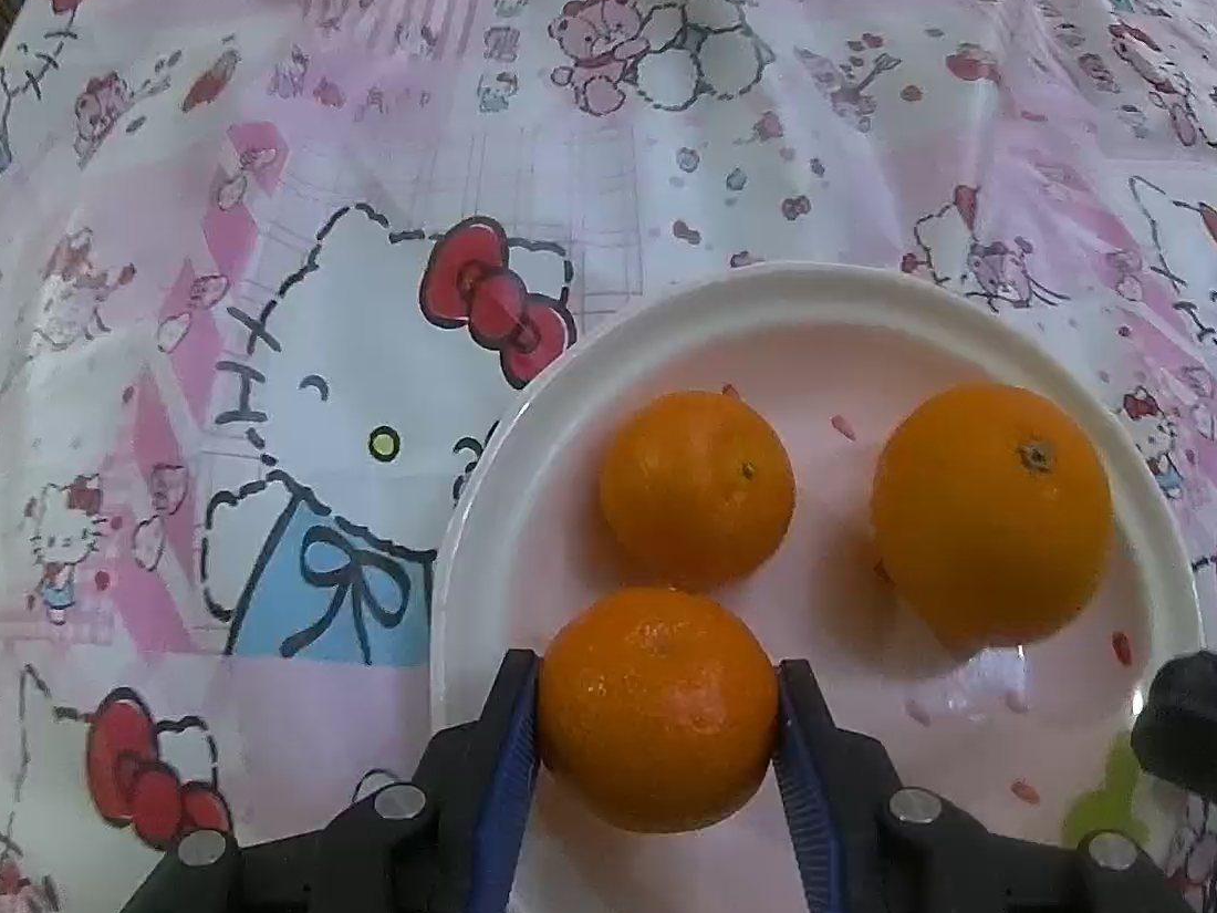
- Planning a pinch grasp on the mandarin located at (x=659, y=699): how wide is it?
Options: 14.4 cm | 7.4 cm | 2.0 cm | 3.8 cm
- 3.8 cm
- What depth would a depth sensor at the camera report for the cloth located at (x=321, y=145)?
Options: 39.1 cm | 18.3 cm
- 18.3 cm
